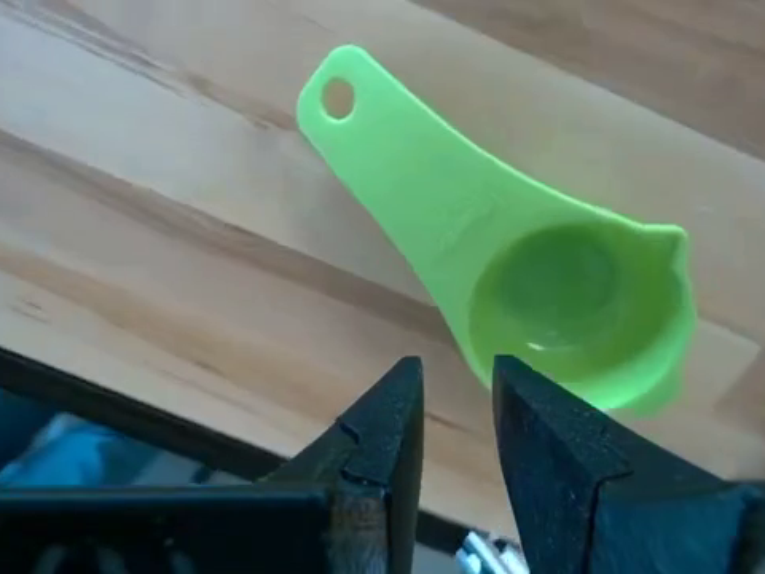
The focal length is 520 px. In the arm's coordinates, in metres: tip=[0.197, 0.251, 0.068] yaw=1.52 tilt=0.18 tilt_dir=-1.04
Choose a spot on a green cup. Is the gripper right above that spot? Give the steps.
Green cup: pixel (533, 271)
Going straight down, the gripper lands at: (475, 286)
Offset right in the image: about 0.016 m
Offset up in the image: about 0.003 m
Image right, in the arm's axes = (cos(yaw), sin(yaw)) = (cos(1.52), sin(1.52)) = (0.051, 0.999)
Image up, in the arm's axes = (-sin(yaw), cos(yaw)) = (-0.999, 0.051)
Move = offset right * image right + offset up * image up = 0.016 * (0.051, 0.999) + 0.003 * (-0.999, 0.051) = (-0.002, 0.016) m
Goal = tip + move = (0.197, 0.251) + (-0.002, 0.016) = (0.195, 0.267) m
Distance to move = sqrt((-0.002)^2 + 0.016^2) = 0.016 m
Lined up (within 0.02 m)? 0.016 < 0.02, so yes
